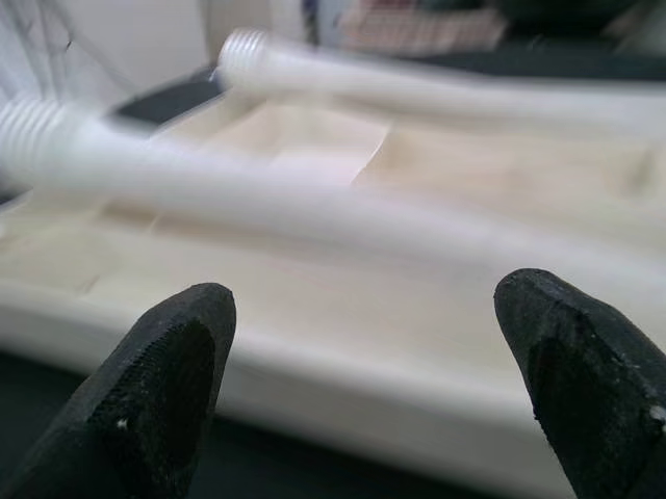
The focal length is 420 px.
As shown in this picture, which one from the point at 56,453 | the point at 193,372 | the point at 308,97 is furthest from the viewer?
the point at 308,97

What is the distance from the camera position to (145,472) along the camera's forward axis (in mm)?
61

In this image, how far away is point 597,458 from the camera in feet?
0.21

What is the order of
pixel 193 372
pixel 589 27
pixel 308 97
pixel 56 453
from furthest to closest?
pixel 589 27, pixel 308 97, pixel 193 372, pixel 56 453

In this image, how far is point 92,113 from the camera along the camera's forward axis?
199 millimetres

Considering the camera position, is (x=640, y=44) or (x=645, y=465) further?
(x=640, y=44)

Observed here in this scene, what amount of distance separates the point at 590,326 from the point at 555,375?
0.01m

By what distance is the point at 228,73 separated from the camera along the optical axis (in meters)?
0.34

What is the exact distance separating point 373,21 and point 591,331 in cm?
97.7

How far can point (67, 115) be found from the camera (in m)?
0.19

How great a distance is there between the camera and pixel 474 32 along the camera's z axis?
2.878 ft

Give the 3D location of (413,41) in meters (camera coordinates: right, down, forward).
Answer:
(0.183, -0.429, 0.903)

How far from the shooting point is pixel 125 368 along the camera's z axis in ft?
0.20

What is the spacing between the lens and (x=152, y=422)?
6.3 centimetres

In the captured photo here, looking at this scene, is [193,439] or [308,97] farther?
[308,97]

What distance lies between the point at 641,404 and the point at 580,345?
13 millimetres

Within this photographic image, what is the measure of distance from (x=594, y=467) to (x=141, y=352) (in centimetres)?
7.4

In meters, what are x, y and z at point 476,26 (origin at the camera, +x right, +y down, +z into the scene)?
(0.308, -0.446, 0.874)

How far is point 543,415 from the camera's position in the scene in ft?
0.27

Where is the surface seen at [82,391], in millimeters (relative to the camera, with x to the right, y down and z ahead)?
(-36, 22, 61)

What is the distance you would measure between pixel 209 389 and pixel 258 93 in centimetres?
29.7

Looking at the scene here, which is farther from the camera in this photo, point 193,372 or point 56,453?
point 193,372

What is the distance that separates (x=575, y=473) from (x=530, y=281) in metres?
0.04
